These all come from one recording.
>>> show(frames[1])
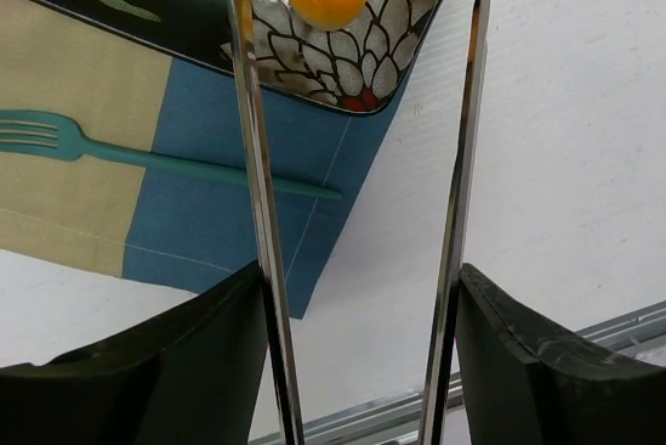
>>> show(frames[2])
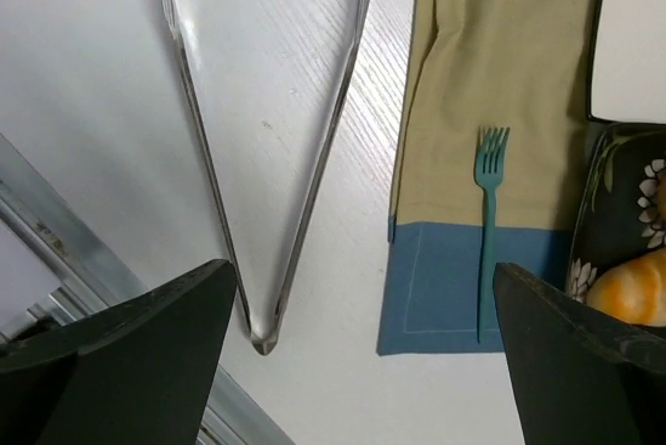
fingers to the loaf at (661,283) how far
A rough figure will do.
My estimate: 327 millimeters.
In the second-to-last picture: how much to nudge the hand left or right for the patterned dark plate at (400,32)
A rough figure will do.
It comes to 14 millimeters to the right.
